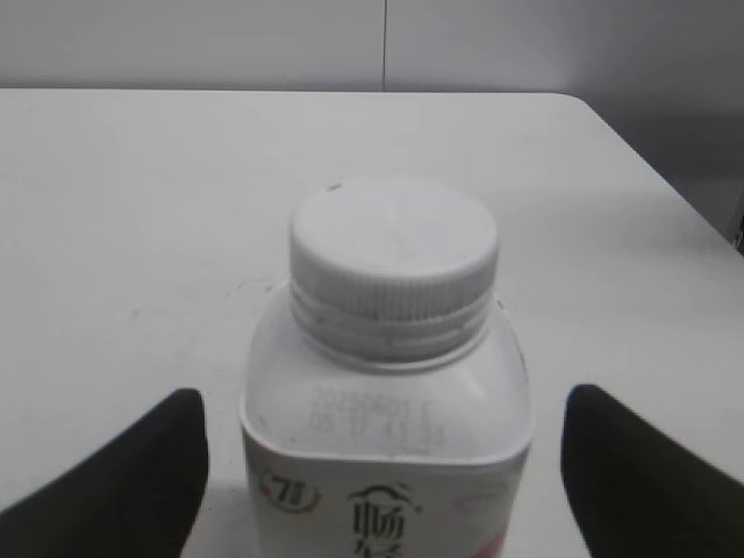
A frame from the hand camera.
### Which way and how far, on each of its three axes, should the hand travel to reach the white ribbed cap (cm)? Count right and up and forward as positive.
(0.1, 4.2, -0.9)

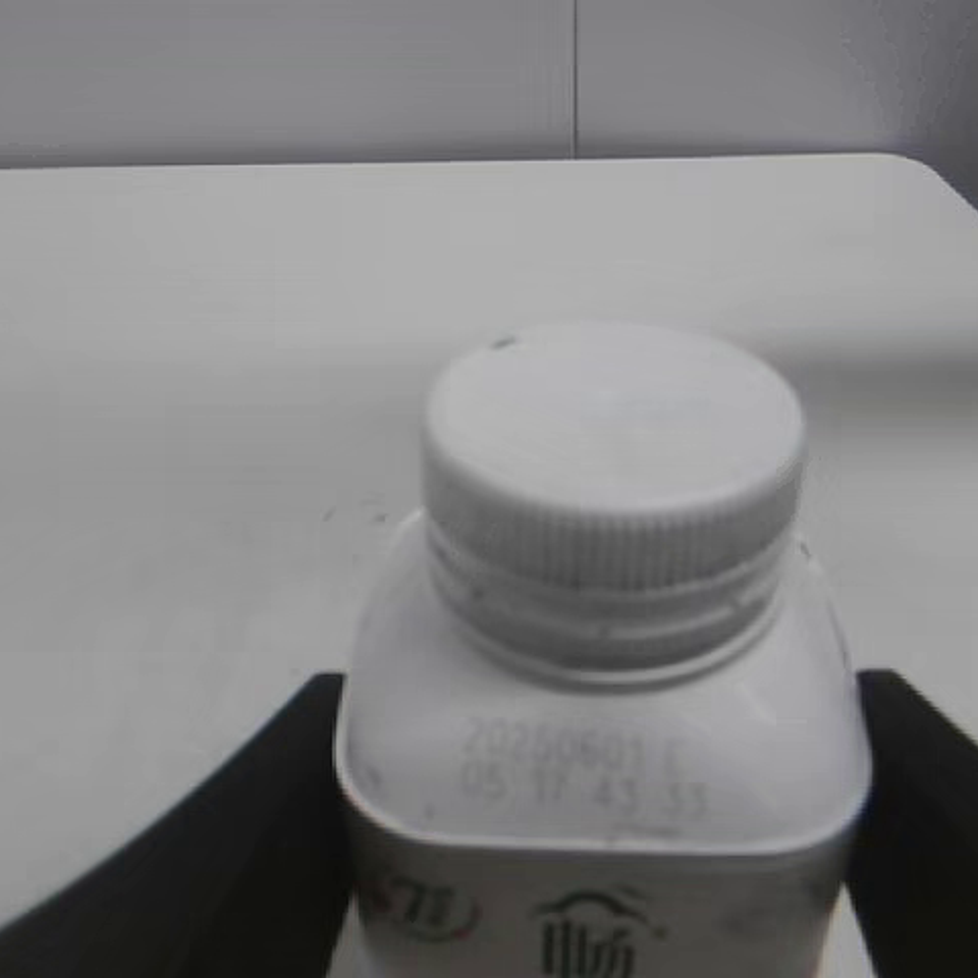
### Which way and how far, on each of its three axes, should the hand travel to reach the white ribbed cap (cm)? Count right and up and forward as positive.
(0.0, 4.2, -1.2)

